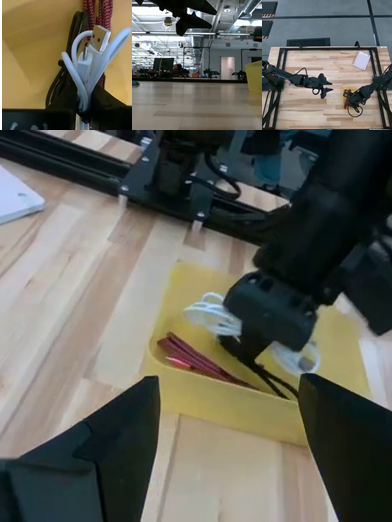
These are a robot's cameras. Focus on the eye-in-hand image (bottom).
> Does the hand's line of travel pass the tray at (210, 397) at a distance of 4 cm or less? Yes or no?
No
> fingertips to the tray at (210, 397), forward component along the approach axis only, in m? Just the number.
0.142
